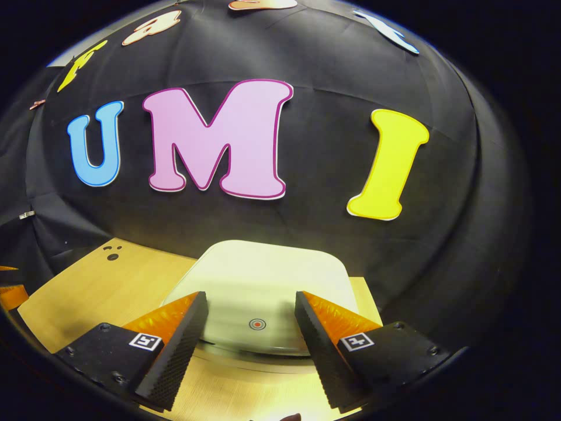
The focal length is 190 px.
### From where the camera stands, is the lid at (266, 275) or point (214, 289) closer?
Point (214, 289)

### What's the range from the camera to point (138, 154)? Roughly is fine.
Roughly 36 centimetres

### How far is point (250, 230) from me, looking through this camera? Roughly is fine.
Roughly 49 centimetres

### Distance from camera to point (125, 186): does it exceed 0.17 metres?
Yep

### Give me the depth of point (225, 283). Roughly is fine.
Roughly 19 centimetres

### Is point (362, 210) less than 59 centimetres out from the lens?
Yep

